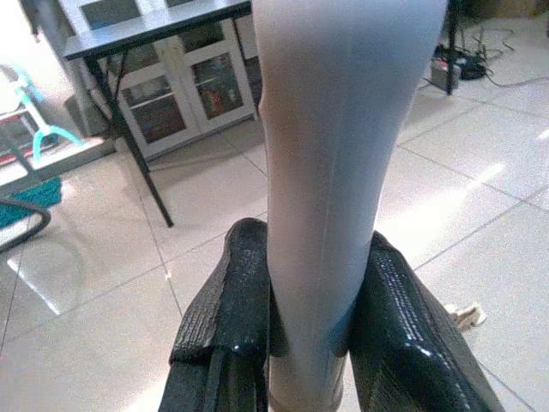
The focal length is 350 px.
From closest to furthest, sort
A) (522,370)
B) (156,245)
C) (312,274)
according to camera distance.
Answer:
(312,274), (522,370), (156,245)

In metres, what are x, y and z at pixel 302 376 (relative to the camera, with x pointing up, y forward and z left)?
(-0.037, 0.077, -0.005)

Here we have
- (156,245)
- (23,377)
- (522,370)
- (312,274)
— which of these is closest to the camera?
(312,274)

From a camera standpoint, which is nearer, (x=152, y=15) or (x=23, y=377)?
(x=23, y=377)

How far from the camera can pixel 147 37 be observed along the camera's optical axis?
38.73 inches

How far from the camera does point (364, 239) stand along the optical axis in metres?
0.064

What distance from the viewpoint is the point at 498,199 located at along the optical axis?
105.1 centimetres

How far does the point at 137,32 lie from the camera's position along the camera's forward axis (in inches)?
39.79

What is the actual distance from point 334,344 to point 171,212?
136.5 cm

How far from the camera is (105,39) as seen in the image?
1.041 metres

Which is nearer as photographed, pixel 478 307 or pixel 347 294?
pixel 347 294

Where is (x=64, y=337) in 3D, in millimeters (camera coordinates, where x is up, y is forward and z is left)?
(-370, 982, 604)

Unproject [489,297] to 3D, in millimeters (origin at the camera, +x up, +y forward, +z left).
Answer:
(-213, 819, -497)

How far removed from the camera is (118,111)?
1055mm

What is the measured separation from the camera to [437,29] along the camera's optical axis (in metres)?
0.073

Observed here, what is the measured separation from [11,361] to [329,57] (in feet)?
4.080

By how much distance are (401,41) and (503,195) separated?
3.928ft

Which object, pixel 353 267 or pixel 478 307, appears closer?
pixel 353 267

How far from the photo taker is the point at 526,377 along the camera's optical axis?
0.684 metres

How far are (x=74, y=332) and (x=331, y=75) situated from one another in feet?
3.805

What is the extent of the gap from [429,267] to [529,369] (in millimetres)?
295

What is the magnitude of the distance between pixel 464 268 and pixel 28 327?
1.254 metres

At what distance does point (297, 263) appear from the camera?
6.1cm
